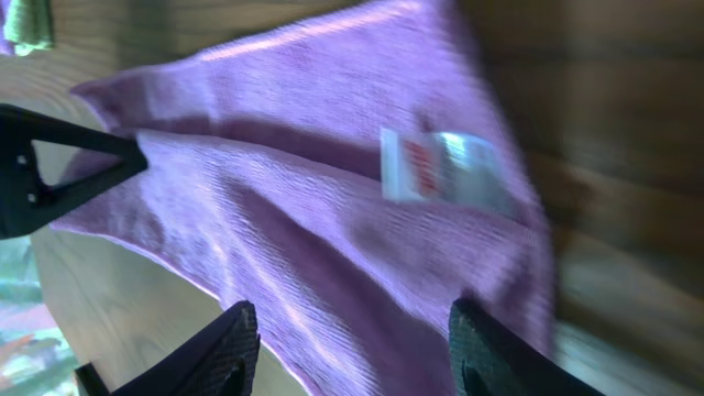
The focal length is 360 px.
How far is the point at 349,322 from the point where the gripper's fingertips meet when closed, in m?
0.035

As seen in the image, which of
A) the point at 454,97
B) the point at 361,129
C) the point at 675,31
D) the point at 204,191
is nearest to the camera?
the point at 675,31

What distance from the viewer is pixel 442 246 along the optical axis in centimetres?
10.5

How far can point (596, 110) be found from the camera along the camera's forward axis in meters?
0.077

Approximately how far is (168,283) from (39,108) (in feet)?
1.155

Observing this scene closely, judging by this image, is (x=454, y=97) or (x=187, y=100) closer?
(x=454, y=97)

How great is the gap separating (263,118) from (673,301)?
0.468 feet

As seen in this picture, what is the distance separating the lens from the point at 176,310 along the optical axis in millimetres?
264

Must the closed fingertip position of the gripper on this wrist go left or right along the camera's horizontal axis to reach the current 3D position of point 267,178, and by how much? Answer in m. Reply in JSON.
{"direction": "left", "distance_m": 0.033}

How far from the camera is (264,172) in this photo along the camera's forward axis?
145mm

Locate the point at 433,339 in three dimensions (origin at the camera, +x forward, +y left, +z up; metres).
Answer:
(0.114, -0.027, -0.046)

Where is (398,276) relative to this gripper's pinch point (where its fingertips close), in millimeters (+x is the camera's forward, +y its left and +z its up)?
(22, -16, 9)

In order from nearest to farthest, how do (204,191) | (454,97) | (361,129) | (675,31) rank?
1. (675,31)
2. (454,97)
3. (361,129)
4. (204,191)

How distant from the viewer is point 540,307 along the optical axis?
9.2 centimetres

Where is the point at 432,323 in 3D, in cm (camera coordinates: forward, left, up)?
(11.2, -2.6, -4.0)

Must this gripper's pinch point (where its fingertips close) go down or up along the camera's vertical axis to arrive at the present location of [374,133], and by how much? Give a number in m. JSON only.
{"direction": "up", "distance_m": 0.055}

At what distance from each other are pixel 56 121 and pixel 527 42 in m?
0.238

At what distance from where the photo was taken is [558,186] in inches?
3.35

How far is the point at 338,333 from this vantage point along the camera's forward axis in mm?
129

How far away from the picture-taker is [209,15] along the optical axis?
0.164 meters

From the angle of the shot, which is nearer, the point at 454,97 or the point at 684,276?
the point at 684,276

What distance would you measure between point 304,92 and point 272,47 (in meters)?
0.025

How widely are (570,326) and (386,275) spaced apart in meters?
0.053

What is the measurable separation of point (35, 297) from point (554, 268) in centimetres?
151.4

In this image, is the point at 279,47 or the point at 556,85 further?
the point at 279,47

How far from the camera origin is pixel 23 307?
1.119m

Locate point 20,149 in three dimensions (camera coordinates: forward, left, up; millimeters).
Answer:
(181, 168, 24)
